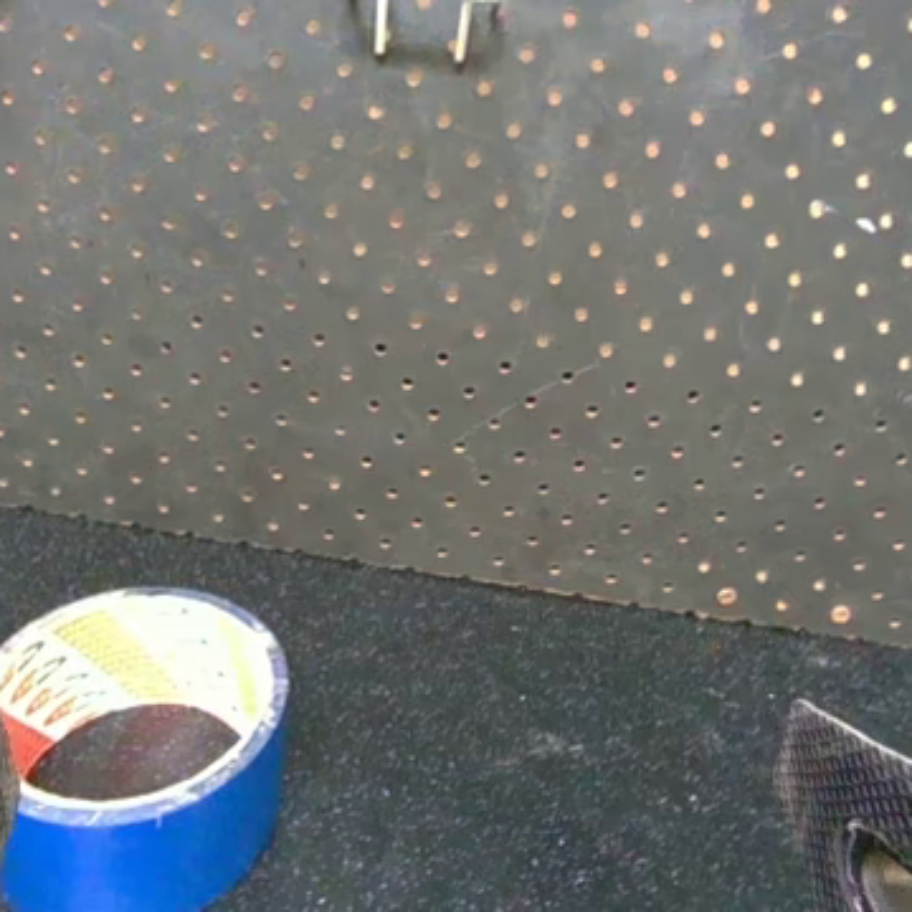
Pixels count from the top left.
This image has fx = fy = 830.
(1) Is the pegboard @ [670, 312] leftward or rightward of the gripper?
Solution: Right, no doubt.
(2) Report fingertip-to-tape roll range. Measure in cm.
Solution: Something like 21.0 cm.
(3) In the direction the gripper is pointing, how far off is the pegboard (cm)?
Solution: Estimated 24.0 cm.
